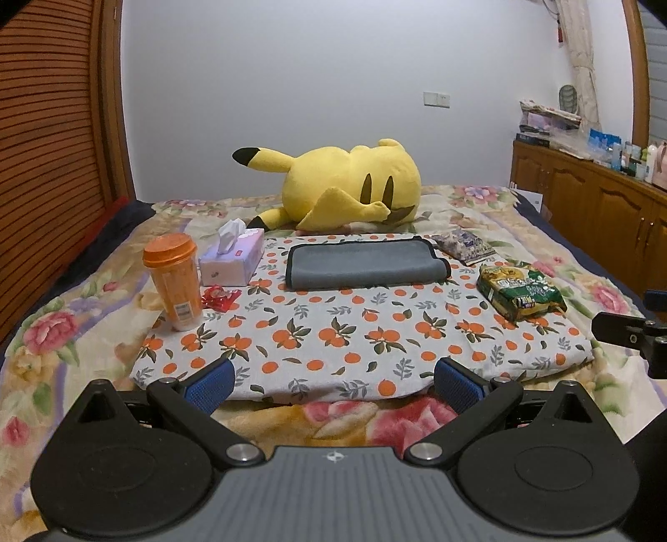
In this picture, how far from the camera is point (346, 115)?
5.4 feet

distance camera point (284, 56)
4.6 feet

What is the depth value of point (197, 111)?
5.0 feet

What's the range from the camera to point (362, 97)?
5.2 feet

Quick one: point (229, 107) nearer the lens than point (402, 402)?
No

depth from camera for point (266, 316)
1.6 feet

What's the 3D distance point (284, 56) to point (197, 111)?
2.0 feet

